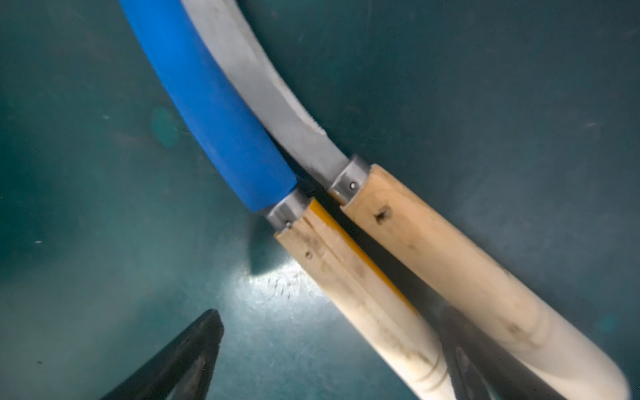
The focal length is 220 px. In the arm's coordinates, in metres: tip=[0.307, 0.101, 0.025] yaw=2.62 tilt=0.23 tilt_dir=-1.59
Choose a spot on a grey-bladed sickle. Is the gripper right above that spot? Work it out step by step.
Grey-bladed sickle: pixel (263, 87)
Where the gripper would land: (325, 300)
Gap right in the image ≈ -0.021 m
Gap up in the image ≈ 0.087 m
Image right, in the arm's axes = (cos(yaw), sin(yaw)) = (cos(2.62), sin(2.62)) = (-0.867, 0.498)
Image up, in the arm's axes = (-sin(yaw), cos(yaw)) = (-0.498, -0.867)
Move = gap right × image right + gap up × image up = -0.021 × (-0.867, 0.498) + 0.087 × (-0.498, -0.867) = (-0.025, -0.086) m
Goal = tip + move = (0.307, 0.101) + (-0.025, -0.086) = (0.282, 0.015) m
Length of the move = √((-0.025)² + (-0.086)²) = 0.090 m
Lined up (within 0.02 m)? 0.090 ≥ 0.02, so no
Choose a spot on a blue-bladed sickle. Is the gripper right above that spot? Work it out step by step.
Blue-bladed sickle: pixel (214, 103)
Where the gripper would land: (325, 300)
Gap right in the image ≈ -0.036 m
Gap up in the image ≈ 0.082 m
Image right, in the arm's axes = (cos(yaw), sin(yaw)) = (cos(2.62), sin(2.62)) = (-0.867, 0.498)
Image up, in the arm's axes = (-sin(yaw), cos(yaw)) = (-0.498, -0.867)
Move = gap right × image right + gap up × image up = -0.036 × (-0.867, 0.498) + 0.082 × (-0.498, -0.867) = (-0.010, -0.089) m
Goal = tip + move = (0.307, 0.101) + (-0.010, -0.089) = (0.297, 0.012) m
Length of the move = √((-0.010)² + (-0.089)²) = 0.090 m
Lined up (within 0.02 m)? 0.090 ≥ 0.02, so no
